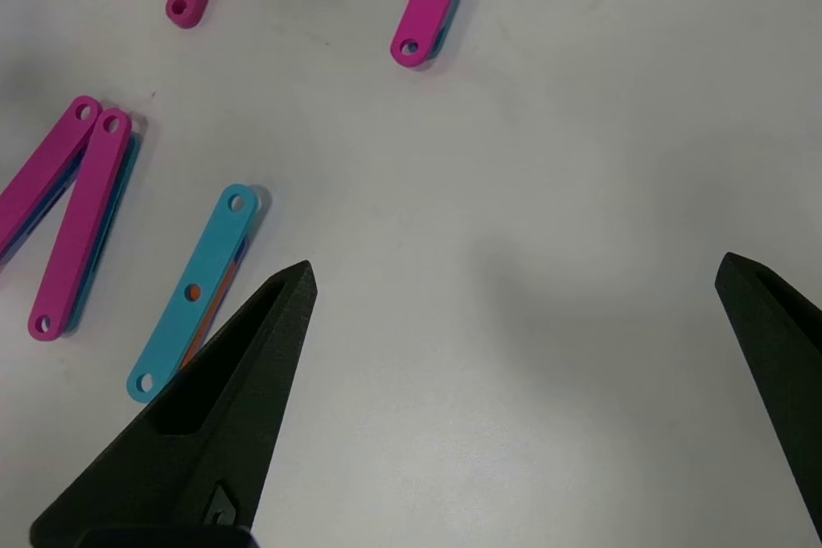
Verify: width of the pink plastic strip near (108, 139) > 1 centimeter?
Yes.
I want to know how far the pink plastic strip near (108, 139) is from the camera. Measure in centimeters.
27.8 centimeters.
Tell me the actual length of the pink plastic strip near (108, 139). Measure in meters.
0.128 meters.
